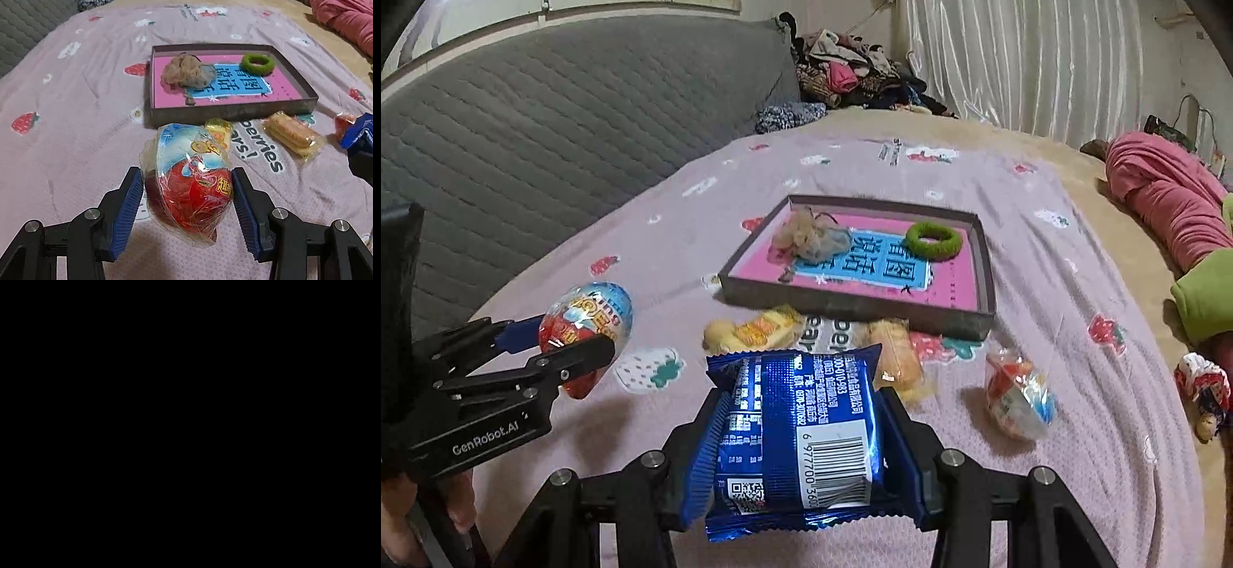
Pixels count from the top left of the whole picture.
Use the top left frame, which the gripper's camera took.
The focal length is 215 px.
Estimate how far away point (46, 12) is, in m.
0.708
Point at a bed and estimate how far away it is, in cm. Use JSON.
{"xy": [53, 156], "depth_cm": 25.8}
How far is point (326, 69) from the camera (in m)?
0.471
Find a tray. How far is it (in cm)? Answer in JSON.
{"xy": [237, 111], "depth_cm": 33.4}
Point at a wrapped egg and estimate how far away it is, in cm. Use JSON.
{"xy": [188, 184], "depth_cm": 9.4}
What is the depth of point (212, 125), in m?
0.303
